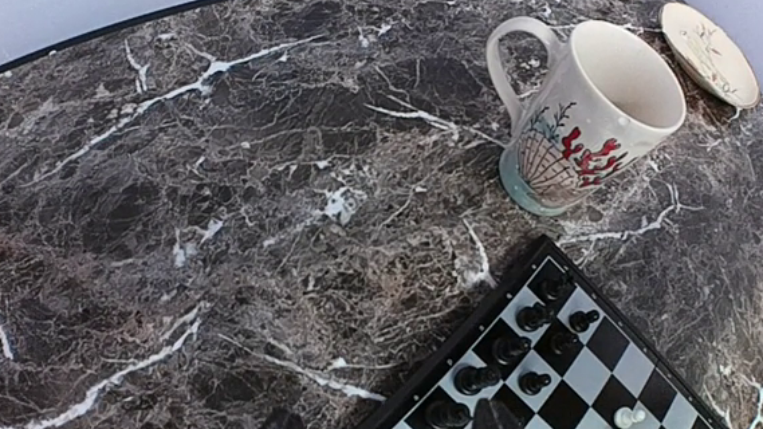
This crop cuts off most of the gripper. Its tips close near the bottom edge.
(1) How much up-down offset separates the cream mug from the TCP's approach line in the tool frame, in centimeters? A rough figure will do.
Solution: up: 3 cm
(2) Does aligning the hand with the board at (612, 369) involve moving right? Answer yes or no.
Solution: yes
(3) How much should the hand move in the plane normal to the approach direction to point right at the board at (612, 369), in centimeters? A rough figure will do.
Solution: right: 17 cm, down: 15 cm
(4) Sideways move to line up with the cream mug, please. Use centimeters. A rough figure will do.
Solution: right: 13 cm
